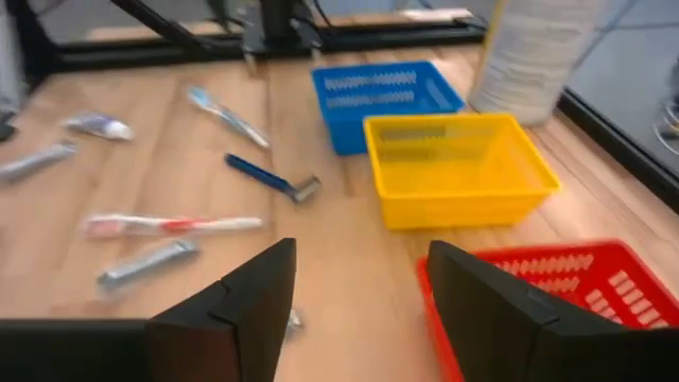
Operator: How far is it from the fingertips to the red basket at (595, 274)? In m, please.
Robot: 0.232 metres.
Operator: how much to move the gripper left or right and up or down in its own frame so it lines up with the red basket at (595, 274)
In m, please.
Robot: Right 0.180 metres, then down 0.087 metres.
